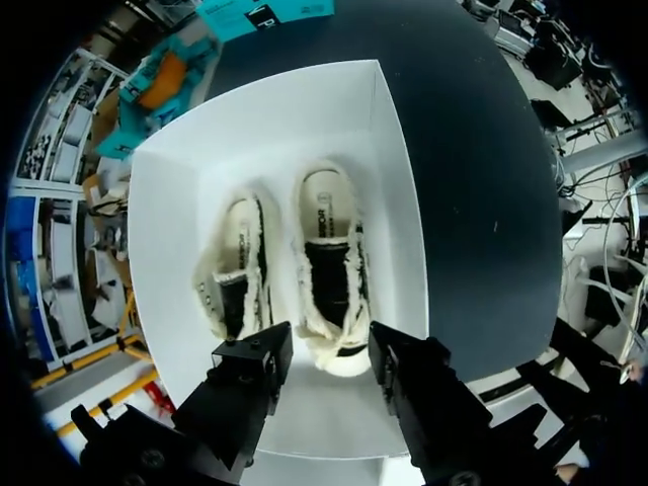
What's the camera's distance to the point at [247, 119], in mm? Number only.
198

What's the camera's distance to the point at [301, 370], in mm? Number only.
285

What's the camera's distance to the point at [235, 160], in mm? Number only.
286

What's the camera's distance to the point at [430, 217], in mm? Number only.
260

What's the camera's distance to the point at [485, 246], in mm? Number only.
250

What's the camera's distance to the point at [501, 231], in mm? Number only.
245

